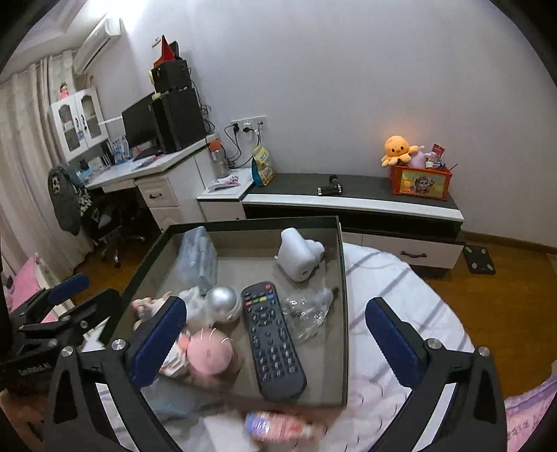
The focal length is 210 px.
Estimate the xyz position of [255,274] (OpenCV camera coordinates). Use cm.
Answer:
(-2.6, 5.0, 29.8)

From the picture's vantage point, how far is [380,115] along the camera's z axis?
0.912m

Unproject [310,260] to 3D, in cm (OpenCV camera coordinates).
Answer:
(4.2, 2.6, 24.8)

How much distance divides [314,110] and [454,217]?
918 millimetres

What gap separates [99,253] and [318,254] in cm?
246.0

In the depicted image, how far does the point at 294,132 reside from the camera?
115.1 cm

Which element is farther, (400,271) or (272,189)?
(272,189)

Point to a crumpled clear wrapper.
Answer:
[308,309]

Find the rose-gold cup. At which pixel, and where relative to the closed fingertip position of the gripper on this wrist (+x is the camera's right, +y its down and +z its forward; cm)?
(208, 352), offset (-5.9, 6.5, 3.6)

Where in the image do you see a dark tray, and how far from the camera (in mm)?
(343, 313), 184 mm

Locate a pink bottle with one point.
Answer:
[274,426]

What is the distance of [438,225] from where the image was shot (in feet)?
2.788

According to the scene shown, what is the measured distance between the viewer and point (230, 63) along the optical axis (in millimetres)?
949

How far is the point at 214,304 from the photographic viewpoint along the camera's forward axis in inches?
8.70

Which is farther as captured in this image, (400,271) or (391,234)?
(391,234)

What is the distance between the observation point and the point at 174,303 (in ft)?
0.308

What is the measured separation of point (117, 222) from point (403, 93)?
2203 mm

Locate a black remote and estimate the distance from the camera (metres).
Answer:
(273, 337), 0.204 metres

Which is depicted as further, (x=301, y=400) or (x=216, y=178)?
(x=216, y=178)

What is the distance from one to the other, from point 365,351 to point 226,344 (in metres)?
0.141

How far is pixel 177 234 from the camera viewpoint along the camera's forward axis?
34.7cm

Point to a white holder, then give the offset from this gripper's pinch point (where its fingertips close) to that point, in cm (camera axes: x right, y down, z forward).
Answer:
(299, 255), offset (2.8, -1.6, 12.1)

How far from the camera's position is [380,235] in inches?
37.43
